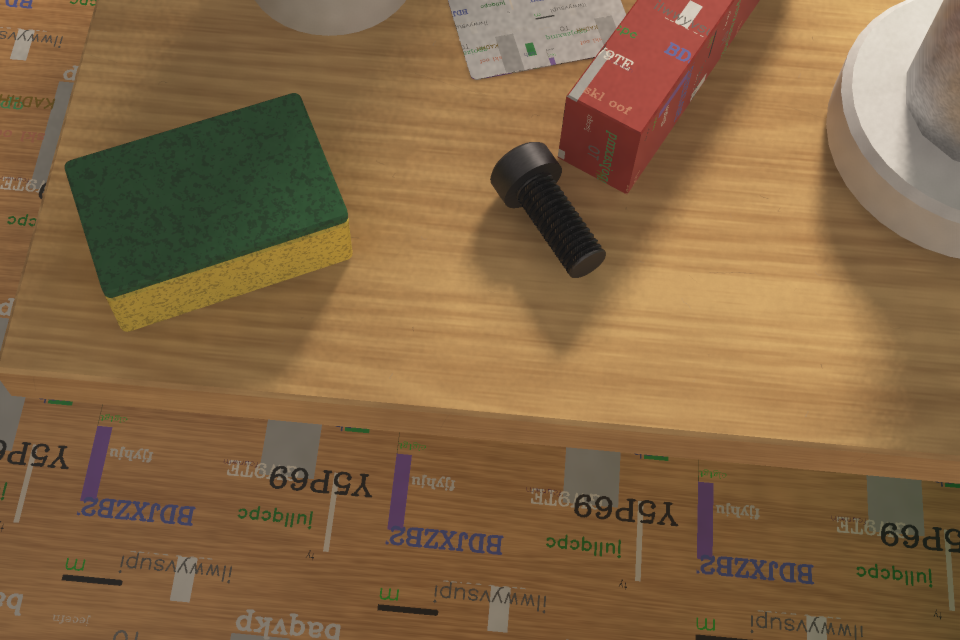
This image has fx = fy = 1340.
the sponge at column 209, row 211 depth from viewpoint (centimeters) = 58
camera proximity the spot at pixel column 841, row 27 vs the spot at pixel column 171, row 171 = spot at pixel column 171, row 171
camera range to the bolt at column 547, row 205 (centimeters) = 60
